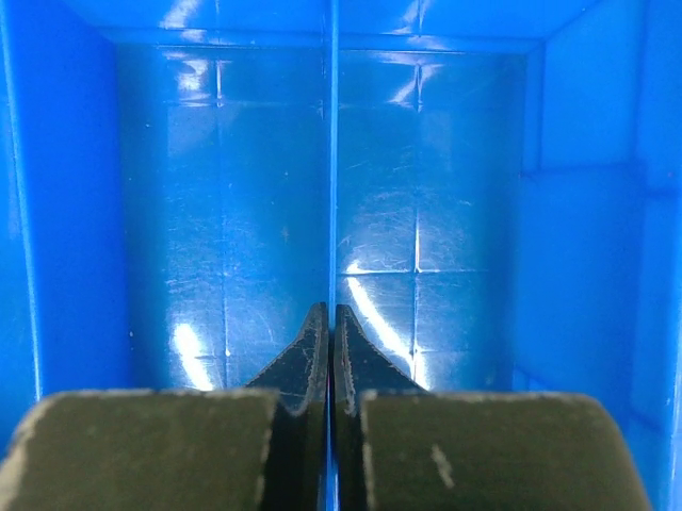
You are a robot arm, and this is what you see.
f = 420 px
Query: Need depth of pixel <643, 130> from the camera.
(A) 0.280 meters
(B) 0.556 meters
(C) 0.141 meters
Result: C
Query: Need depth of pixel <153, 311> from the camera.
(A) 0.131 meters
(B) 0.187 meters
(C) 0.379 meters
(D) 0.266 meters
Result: B
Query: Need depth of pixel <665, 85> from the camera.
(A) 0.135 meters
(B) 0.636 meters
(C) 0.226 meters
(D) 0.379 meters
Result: A
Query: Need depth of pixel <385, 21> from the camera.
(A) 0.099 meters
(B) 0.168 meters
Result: B
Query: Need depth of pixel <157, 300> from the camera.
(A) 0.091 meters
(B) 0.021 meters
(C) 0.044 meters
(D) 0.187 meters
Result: D
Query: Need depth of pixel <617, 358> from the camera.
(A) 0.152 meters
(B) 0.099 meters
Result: A
